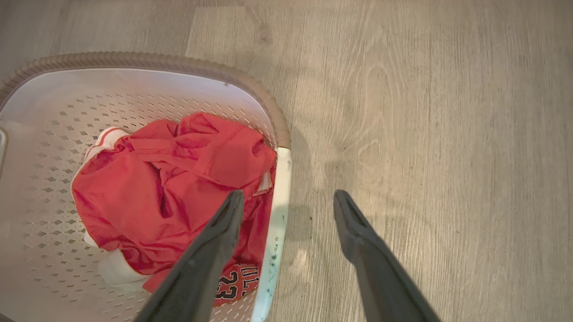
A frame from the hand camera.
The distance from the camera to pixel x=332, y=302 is 26.8 cm.
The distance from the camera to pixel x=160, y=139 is 23.8 cm.
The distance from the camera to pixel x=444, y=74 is 29.4 cm.
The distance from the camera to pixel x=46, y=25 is 41.0 cm.
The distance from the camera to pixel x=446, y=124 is 28.3 cm.
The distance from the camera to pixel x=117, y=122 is 26.9 cm.
